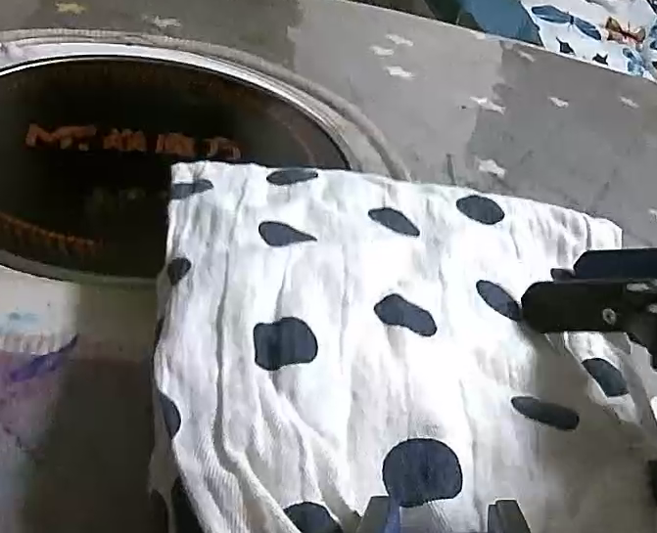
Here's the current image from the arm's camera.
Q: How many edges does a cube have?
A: A cube has 12 edges.
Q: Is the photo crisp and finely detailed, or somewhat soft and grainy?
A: Somewhat soft and grainy
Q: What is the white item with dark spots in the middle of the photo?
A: It is a piece of fabric, apparently folded.
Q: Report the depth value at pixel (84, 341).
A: Approx. 9.2 inches.
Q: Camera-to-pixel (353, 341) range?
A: Approx. 8.1 inches.
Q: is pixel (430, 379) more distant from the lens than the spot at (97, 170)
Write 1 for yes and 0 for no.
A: 0
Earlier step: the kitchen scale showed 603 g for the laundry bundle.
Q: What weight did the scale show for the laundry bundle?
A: The scale showed 603 g.
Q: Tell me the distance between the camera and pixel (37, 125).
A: Approx. 13.9 inches.
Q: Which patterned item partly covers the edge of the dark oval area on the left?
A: The spotted white cloth
